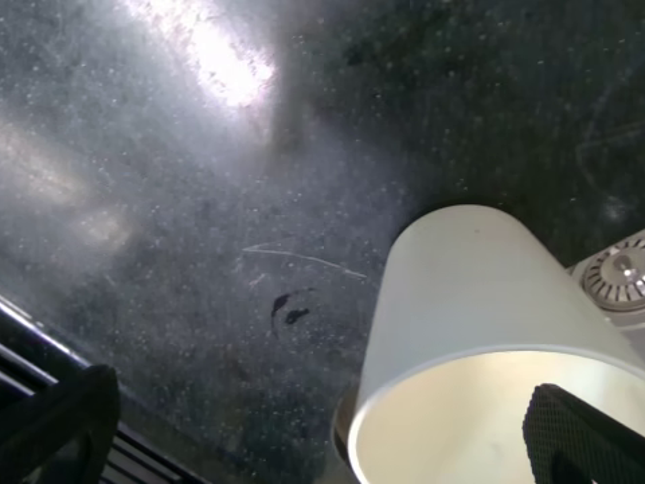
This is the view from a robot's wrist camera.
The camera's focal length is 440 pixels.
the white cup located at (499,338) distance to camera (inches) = 3.4
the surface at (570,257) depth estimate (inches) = 6.6
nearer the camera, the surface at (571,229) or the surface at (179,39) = surface at (179,39)
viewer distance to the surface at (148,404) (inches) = 9.3
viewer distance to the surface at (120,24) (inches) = 5.5
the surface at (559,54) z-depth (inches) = 5.2
